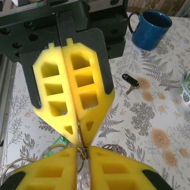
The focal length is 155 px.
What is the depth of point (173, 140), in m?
0.328
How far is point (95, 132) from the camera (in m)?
0.092
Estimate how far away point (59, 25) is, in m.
0.091
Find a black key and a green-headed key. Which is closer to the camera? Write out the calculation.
Black key: at (130, 81), depth ≈ 39.9 cm
Green-headed key: at (57, 141), depth ≈ 29.0 cm
Compare the depths: 29.0 < 39.9
Closer to the camera: green-headed key
